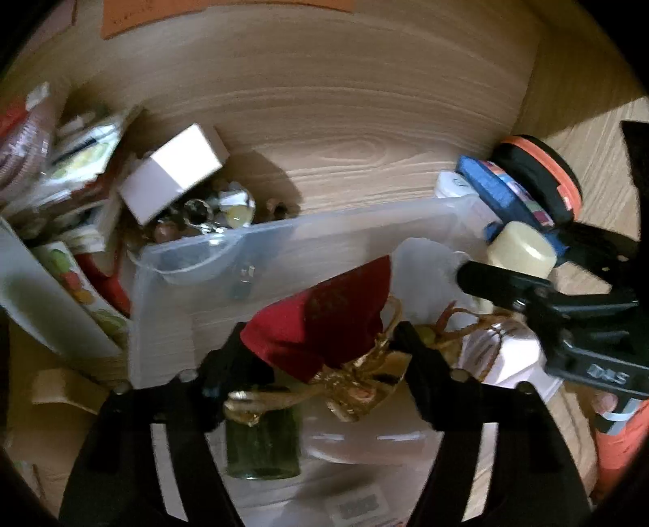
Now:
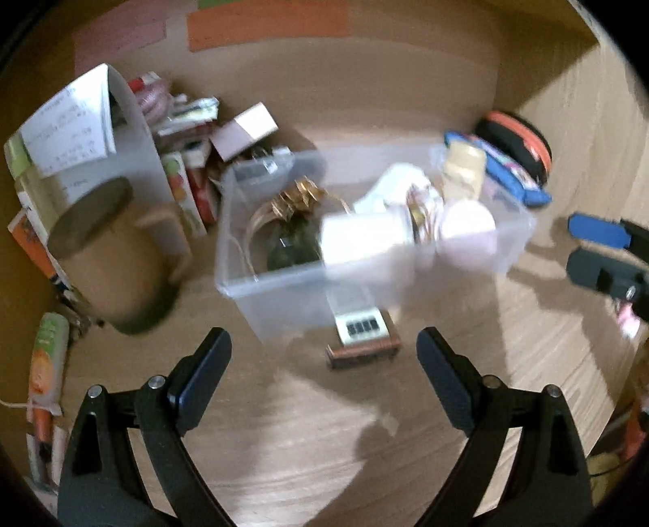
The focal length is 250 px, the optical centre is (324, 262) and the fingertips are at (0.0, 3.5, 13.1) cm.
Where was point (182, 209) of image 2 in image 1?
[93, 312]
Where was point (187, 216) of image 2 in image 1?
[103, 316]
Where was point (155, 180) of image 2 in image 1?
[42, 283]
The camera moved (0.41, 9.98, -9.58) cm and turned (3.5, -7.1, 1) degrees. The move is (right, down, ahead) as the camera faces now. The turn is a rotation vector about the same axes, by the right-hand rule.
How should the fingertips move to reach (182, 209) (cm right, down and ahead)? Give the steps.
In image 1: (93, 312)
Lens distortion: too large to triangulate
Estimated depth: about 22.8 cm
Right of the camera: about -15.0 cm
Down from the camera: about -5.6 cm
From the fingertips = (right, down, depth) - fingertips = (-15.0, -5.6, 22.8) - (0.0, 3.5, 13.1) = (-15.0, -9.1, 9.7) cm
Between the fingers? no
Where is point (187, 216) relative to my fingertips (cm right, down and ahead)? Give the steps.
In image 1: (103, 316)
Lens distortion: too large to triangulate
Estimated depth: about 23.8 cm
Right of the camera: about -14.8 cm
Down from the camera: about -5.0 cm
From the fingertips = (right, down, depth) - fingertips = (-14.8, -5.0, 23.8) - (0.0, 3.5, 13.1) = (-14.8, -8.5, 10.7) cm
Between the fingers? no
